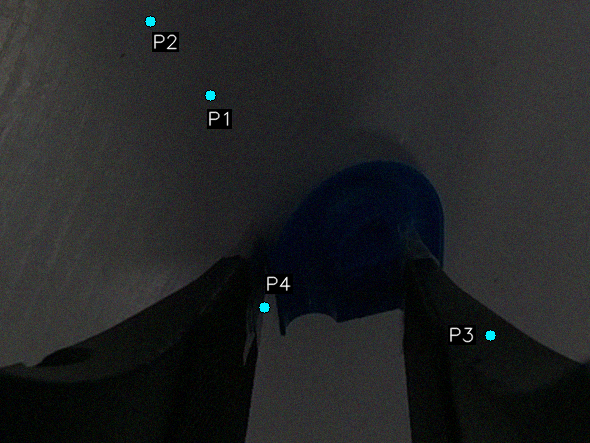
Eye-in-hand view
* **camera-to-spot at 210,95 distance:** 134 mm
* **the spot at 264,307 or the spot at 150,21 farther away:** the spot at 264,307
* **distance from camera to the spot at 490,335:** 85 mm
